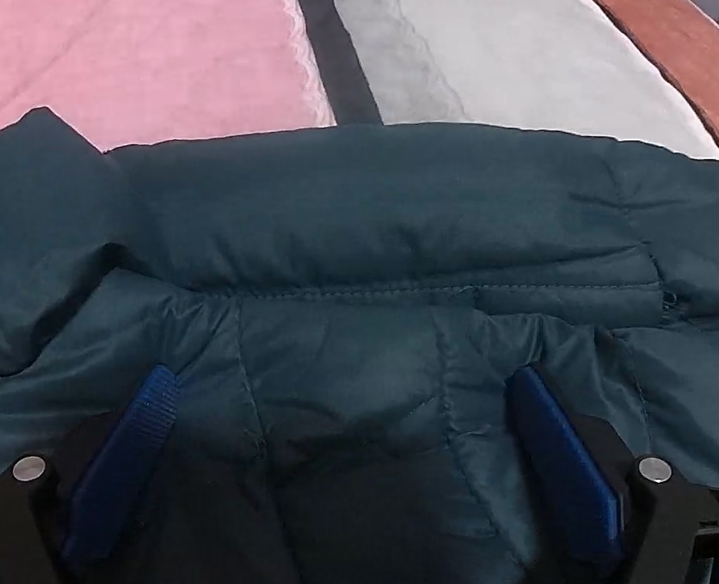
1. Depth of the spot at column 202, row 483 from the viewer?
Its depth is about 9.9 centimetres.
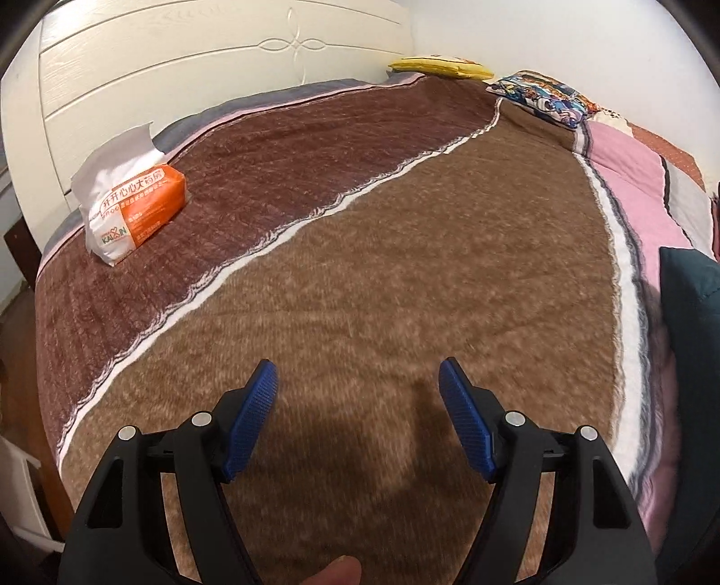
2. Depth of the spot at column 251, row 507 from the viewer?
Its depth is about 9.6 centimetres.
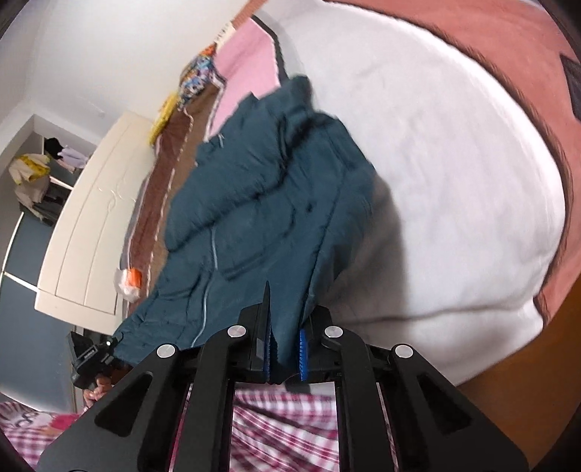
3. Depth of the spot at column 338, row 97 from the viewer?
Its depth is about 31.8 centimetres.
